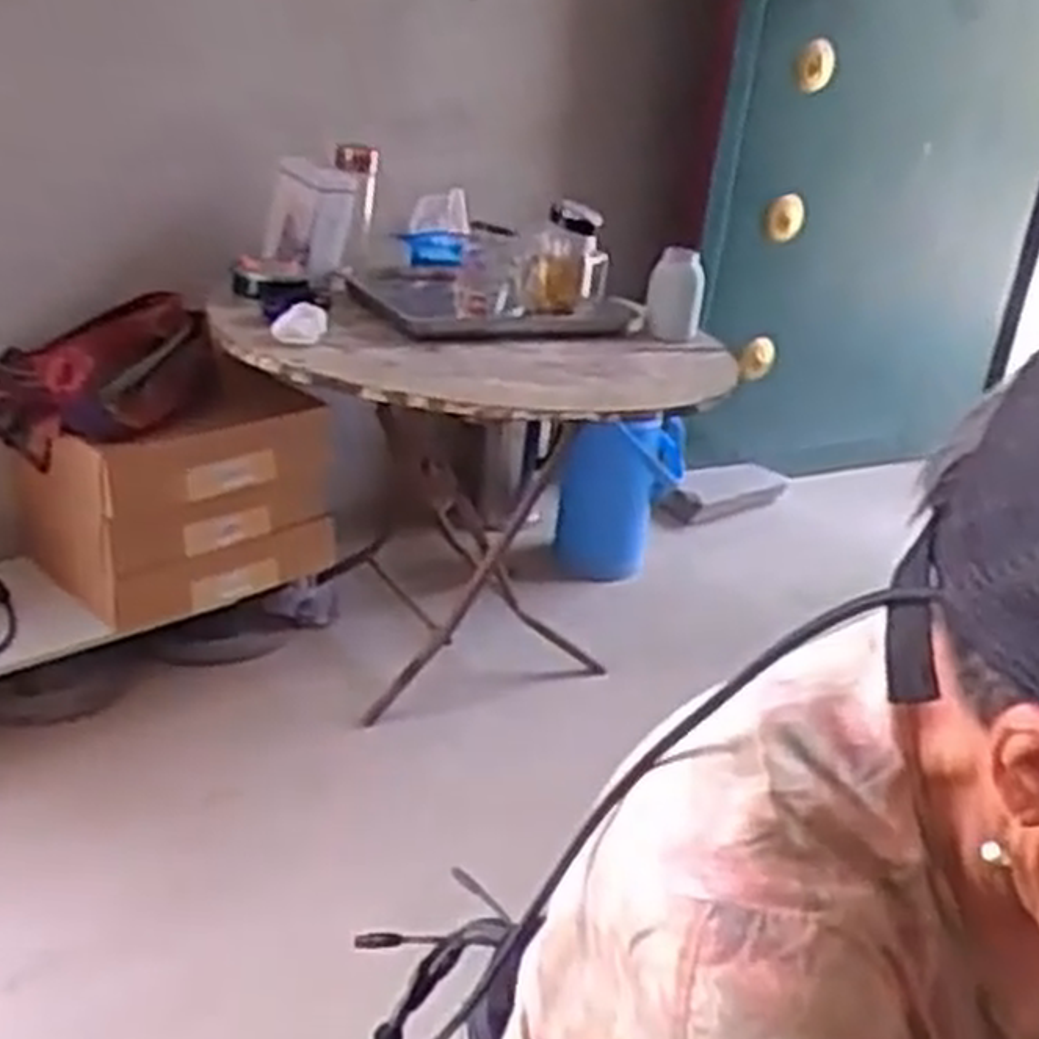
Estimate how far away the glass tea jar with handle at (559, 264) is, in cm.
181.6
